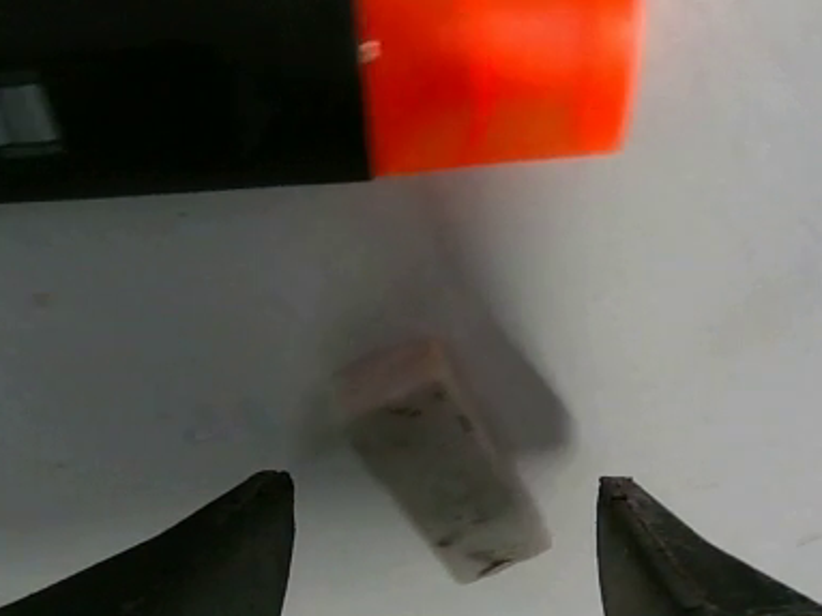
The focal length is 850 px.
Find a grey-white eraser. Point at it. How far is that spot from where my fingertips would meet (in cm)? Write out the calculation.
Where the fingertips would meet: at (440, 494), depth ≈ 14.9 cm
Grey-white eraser: at (413, 421), depth ≈ 13.8 cm
Ahead = object depth - fingertip depth = 13.8 - 14.9 = -1.1 cm
Right of the fingertips ≈ -0.4 cm
Down from the fingertips ≈ -1.3 cm
Total distance = √(ahead² + right² + down²) = √((-1.1)² + (-0.4)² + (-1.3)²) = 1.7 cm
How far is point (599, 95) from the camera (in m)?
0.10
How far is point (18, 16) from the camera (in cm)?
8.8
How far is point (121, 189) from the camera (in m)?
0.10
